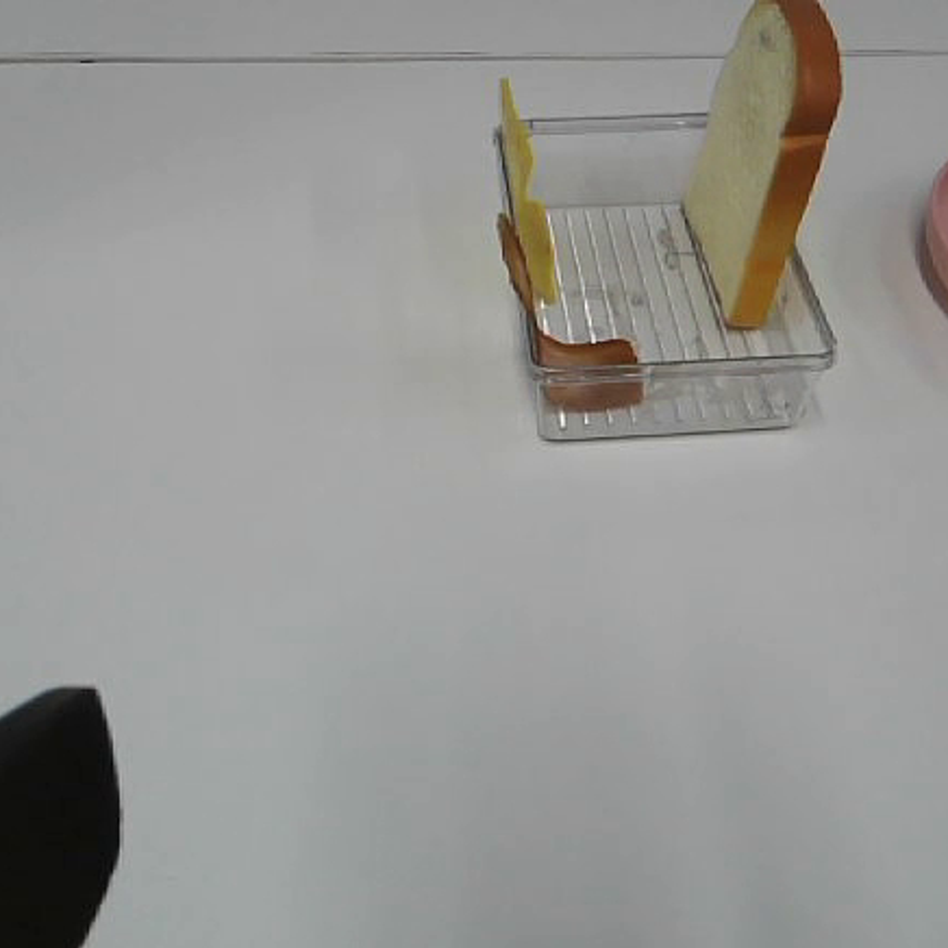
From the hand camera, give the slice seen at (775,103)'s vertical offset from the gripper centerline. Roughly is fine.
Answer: 0.06 m up
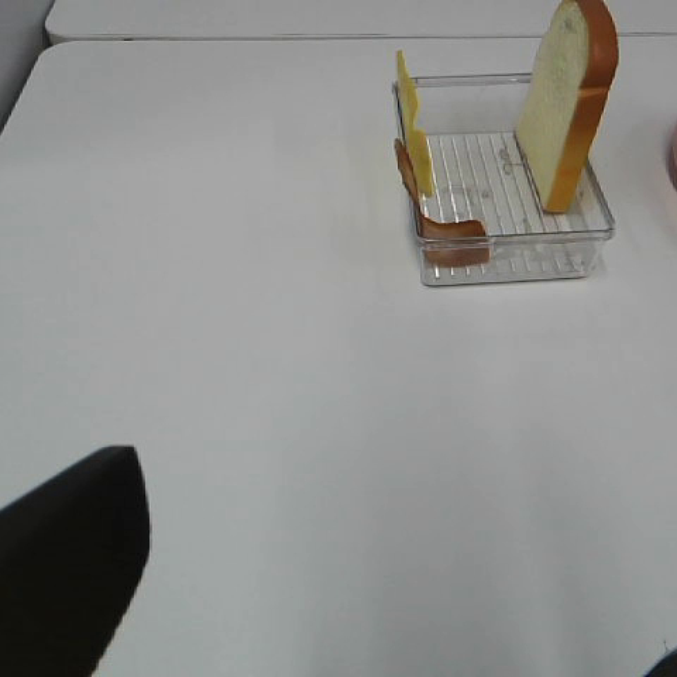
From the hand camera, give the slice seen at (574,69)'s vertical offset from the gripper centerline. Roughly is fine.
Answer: 0.06 m up
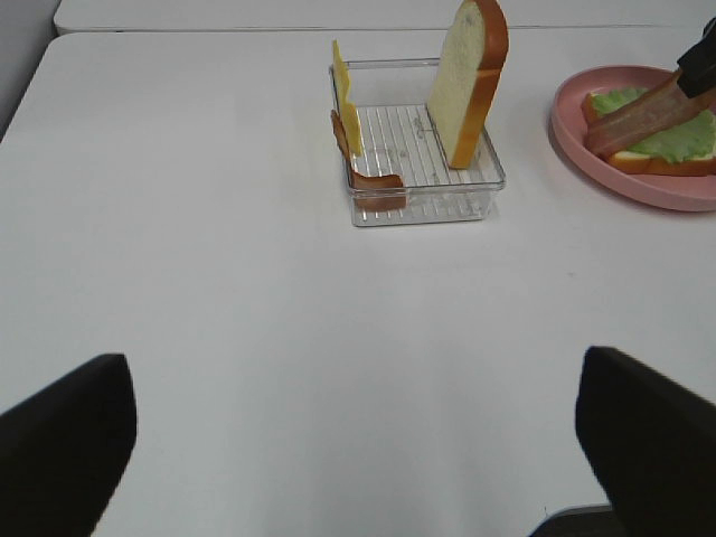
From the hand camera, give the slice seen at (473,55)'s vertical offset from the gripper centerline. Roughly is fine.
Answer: 0.06 m up
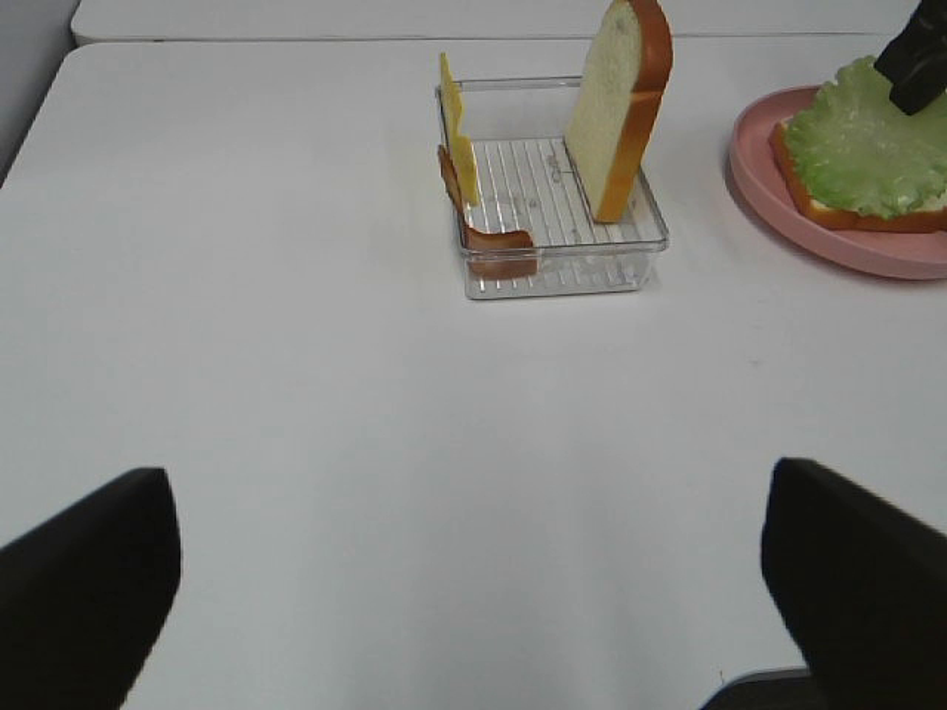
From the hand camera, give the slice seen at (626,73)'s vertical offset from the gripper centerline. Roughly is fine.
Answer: 0.06 m up
